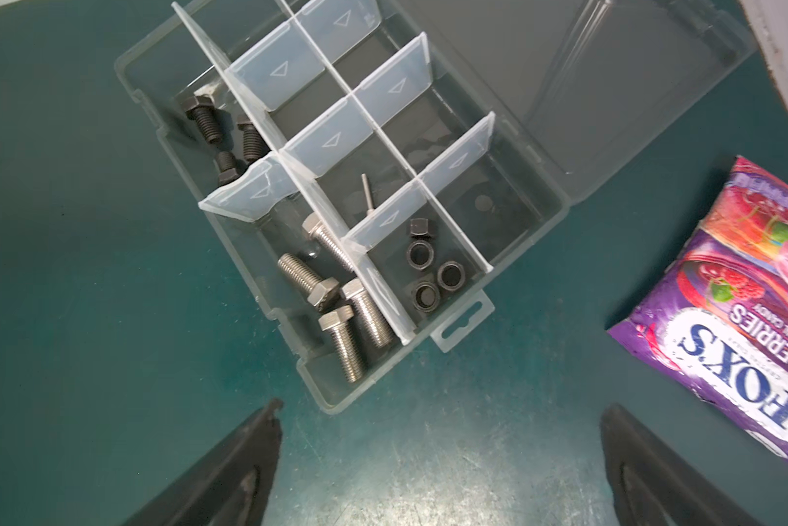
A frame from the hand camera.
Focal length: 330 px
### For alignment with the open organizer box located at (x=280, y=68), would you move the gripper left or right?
left

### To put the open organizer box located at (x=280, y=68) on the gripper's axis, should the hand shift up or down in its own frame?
up

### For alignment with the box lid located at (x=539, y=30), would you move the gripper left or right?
right

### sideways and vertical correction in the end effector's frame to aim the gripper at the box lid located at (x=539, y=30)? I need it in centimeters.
9.4 cm right; 10.9 cm up

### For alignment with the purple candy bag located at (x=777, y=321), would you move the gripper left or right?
right

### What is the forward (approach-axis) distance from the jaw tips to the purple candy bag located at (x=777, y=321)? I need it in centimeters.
approximately 10.1 cm

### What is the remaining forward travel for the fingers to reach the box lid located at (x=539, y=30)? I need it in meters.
approximately 0.269 m

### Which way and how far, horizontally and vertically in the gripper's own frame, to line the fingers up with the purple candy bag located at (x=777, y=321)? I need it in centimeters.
22.0 cm right; 5.1 cm down

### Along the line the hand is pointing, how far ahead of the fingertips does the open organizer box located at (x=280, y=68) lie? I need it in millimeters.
approximately 233 mm

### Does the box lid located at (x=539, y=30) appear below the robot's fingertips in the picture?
no

